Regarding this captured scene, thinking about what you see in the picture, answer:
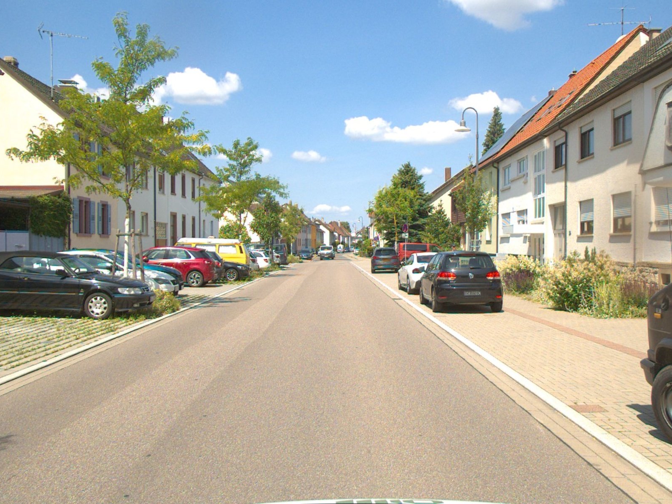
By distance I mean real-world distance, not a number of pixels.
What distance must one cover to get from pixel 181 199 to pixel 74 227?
811 inches

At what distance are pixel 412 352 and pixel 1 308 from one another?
9.85 meters

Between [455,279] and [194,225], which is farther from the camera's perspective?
[194,225]

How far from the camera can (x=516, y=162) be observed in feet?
125

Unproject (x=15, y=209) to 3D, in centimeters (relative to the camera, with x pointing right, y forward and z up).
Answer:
(-1273, 2727, 161)

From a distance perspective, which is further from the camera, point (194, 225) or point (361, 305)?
point (194, 225)

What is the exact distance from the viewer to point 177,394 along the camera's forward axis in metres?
7.30

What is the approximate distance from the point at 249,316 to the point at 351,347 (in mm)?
5737

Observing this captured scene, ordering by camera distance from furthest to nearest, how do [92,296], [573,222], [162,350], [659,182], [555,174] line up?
1. [555,174]
2. [573,222]
3. [92,296]
4. [162,350]
5. [659,182]

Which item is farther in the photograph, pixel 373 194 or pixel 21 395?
pixel 373 194

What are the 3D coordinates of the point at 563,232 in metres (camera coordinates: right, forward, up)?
(10.30, 30.42, 0.82)

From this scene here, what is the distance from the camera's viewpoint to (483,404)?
6.80m

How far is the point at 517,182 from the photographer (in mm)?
37790

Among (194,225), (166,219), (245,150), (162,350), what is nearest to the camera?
(162,350)

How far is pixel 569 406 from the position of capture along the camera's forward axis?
665cm

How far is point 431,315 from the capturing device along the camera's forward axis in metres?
16.1

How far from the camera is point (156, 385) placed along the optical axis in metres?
7.91

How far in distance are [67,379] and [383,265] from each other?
117 ft

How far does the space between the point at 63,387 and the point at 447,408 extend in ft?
14.6

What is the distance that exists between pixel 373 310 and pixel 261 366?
29.8 ft

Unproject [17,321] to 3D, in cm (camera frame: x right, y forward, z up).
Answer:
(-678, 1463, -140)

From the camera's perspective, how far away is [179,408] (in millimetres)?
6707

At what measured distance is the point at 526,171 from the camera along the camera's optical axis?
119 feet
